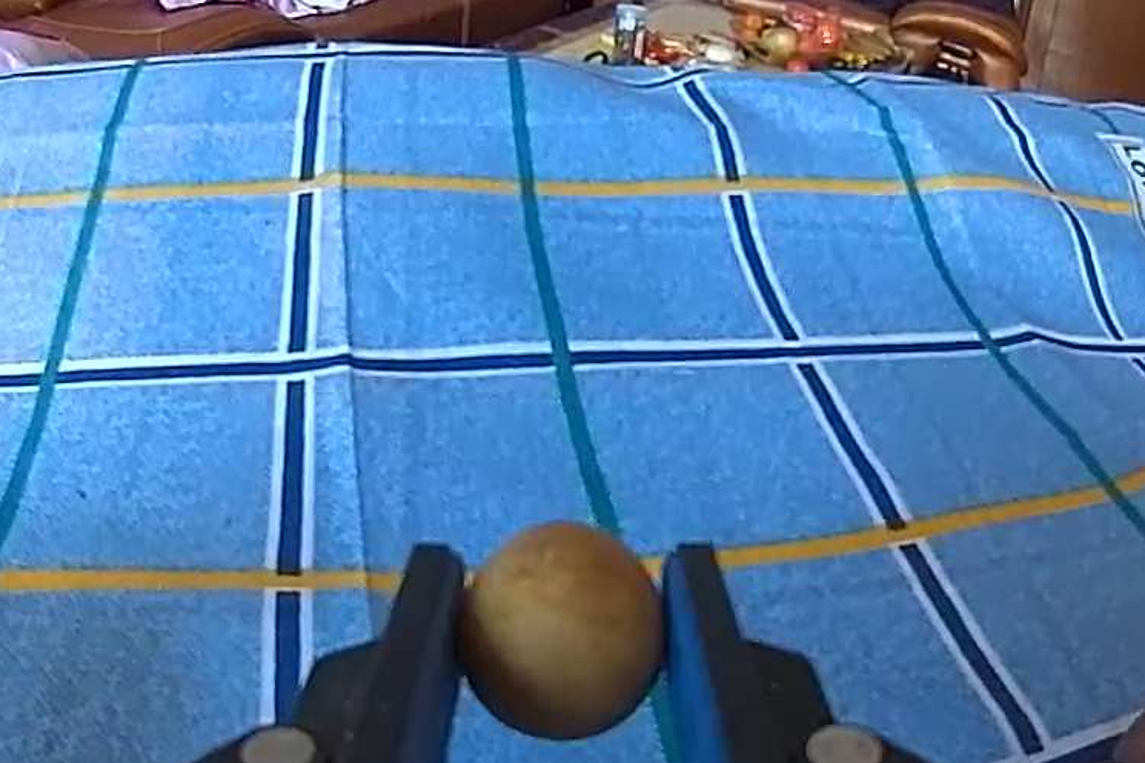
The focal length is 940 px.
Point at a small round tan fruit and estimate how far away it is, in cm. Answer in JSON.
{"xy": [557, 620], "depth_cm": 10.5}
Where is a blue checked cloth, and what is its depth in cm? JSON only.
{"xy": [96, 399], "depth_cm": 24.6}
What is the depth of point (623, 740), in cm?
17.8
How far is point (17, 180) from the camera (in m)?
0.299
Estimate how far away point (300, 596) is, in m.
0.199
